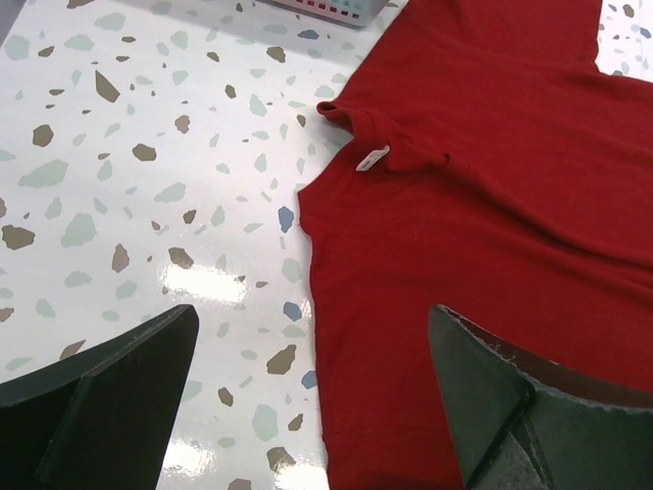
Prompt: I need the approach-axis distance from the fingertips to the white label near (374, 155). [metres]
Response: 0.176

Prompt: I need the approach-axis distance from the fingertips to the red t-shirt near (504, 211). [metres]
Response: 0.172

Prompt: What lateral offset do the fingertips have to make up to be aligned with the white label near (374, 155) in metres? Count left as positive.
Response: -0.042

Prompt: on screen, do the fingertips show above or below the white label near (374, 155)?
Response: below

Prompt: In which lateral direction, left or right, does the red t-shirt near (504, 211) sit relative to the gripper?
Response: right

